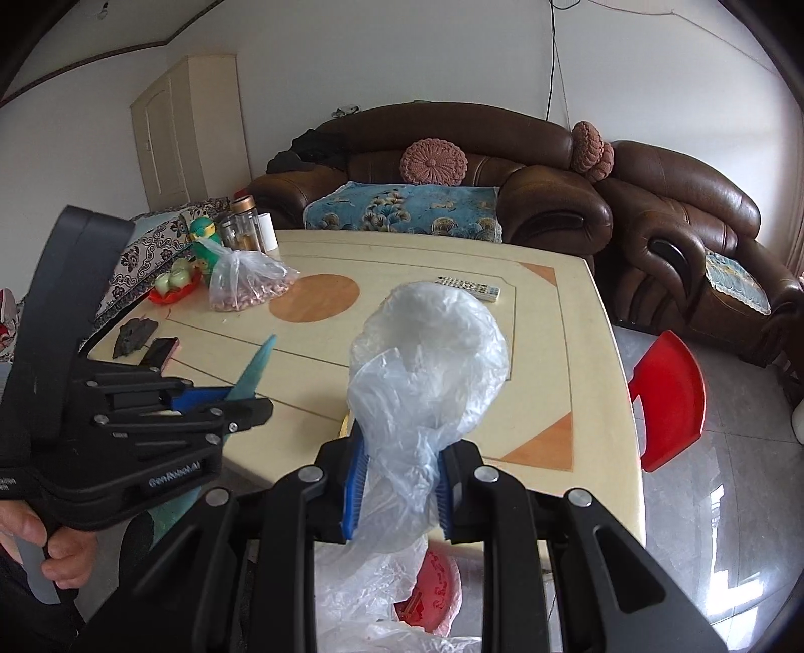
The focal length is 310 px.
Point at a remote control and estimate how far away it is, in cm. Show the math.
Position in the image: (487, 293)
Edges: (436, 281), (499, 296)
Size in the image = √((499 - 436)² + (296 - 281)²) = 65 px
Physical size ≈ 13.5 cm
Distance = focal length × physical size / size in the image = 310 × 13.5 / 65 = 64.4 cm
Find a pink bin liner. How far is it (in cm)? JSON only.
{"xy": [433, 604], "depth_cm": 40.8}
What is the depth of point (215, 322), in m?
0.61
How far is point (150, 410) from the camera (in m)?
0.13
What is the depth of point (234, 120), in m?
1.96
